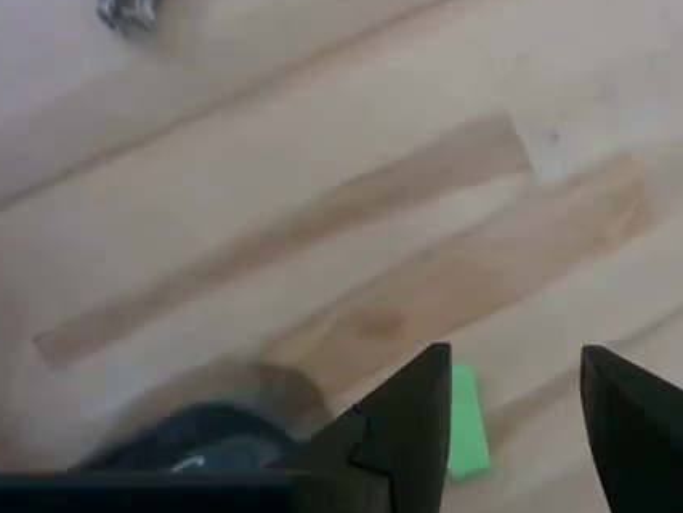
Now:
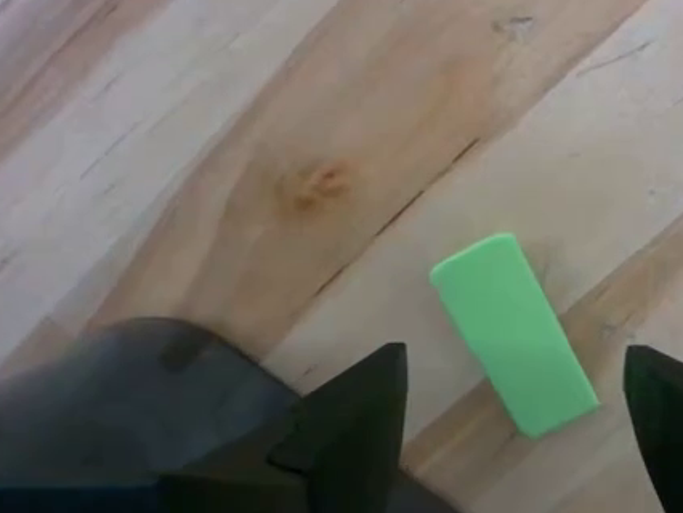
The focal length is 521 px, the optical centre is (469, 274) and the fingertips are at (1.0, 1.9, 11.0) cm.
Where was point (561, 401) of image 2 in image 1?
[472, 461]
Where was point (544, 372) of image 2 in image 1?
[468, 442]
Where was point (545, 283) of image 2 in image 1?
[480, 397]
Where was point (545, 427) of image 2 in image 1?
[463, 472]
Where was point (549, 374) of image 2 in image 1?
[470, 443]
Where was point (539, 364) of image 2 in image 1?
[467, 437]
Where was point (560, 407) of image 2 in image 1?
[472, 464]
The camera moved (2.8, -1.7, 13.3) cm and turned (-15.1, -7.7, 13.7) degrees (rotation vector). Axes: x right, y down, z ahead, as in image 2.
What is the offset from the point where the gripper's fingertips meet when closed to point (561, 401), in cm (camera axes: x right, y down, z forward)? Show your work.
Same point in image 1: (472, 461)
Lens distortion: small
With the camera's turn undone = (472, 461) rotated by (15.1, 7.7, -13.7) degrees = (567, 305)
Parallax in y = 305 - 401 = -96 px
Pixels from centre = 305 - 274 = 31 px
Depth = (focal length × move down - pixels from centre × move ahead) / parallax = (521 × (-1.7) - 31 × 13.3) / (-96) = (-885.7 - 412.3) / (-96) = -1298 / (-96) = 13.5 cm
Right of the camera = (x - centre x) × depth / focal length = (561 - 469) × 13.5 / 521 = 2.4 cm
Down from the camera = (y - centre y) × depth / focal length = (401 - 274) × 13.5 / 521 = 3.3 cm
Offset = (right, down, depth) - fingertips = (2.4, 3.3, 13.5) - (1.0, 1.9, 11.0) = (1.4, 1.4, 2.5) cm
Would closing now pinch that exact spot? no
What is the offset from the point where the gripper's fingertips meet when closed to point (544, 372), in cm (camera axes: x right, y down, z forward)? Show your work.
Same point in image 1: (468, 442)
Lens distortion: small
With the camera's turn undone = (468, 442) rotated by (15.1, 7.7, -13.7) degrees = (559, 289)
Parallax in y = 289 - 372 = -83 px
Pixels from centre = 289 - 274 = 15 px
Depth = (focal length × move down - pixels from centre × move ahead) / parallax = (521 × (-1.7) - 15 × 13.3) / (-83) = (-885.7 - 199.5) / (-83) = -1085.2 / (-83) = 13.1 cm
Right of the camera = (x - centre x) × depth / focal length = (544 - 469) × 13.1 / 521 = 1.9 cm
Down from the camera = (y - centre y) × depth / focal length = (372 - 274) × 13.1 / 521 = 2.5 cm
Offset = (right, down, depth) - fingertips = (1.9, 2.5, 13.1) - (1.0, 1.9, 11.0) = (0.9, 0.6, 2.1) cm
Would closing now pinch that exact spot? no
